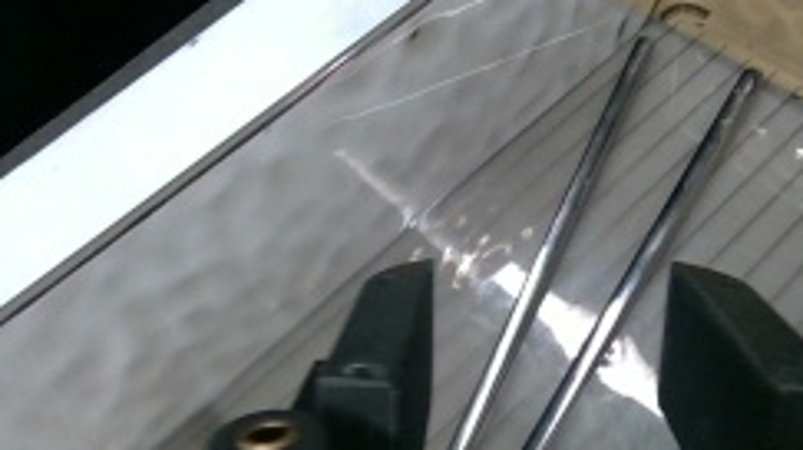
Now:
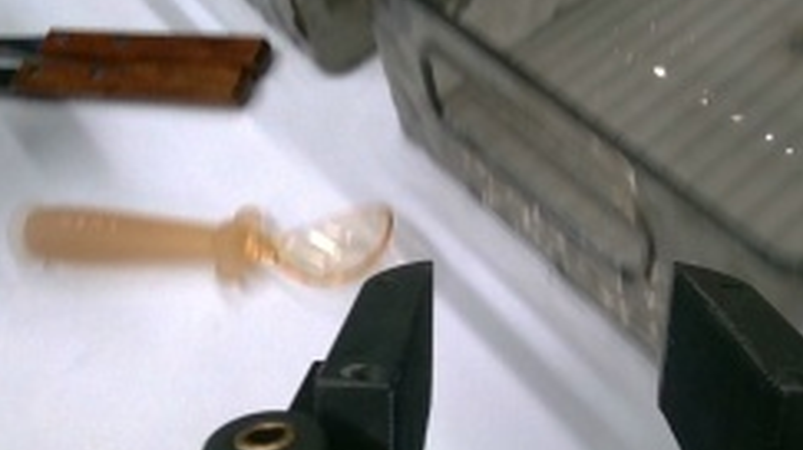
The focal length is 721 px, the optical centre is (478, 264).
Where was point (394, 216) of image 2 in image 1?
out of view
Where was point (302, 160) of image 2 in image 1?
out of view
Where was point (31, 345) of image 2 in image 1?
out of view
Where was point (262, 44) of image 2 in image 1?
out of view
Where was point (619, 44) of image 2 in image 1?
out of view
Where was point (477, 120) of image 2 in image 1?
out of view
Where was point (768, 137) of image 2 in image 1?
out of view
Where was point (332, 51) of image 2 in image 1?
out of view
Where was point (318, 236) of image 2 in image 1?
out of view
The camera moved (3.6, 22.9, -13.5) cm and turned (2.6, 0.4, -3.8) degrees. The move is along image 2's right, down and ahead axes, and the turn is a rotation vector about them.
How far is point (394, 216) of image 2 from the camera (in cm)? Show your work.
In image 1: out of view, so can't triangulate
Estimated depth ≈ 23.7 cm
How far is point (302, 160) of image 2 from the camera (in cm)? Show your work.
In image 1: out of view, so can't triangulate
Estimated depth ≈ 25.5 cm
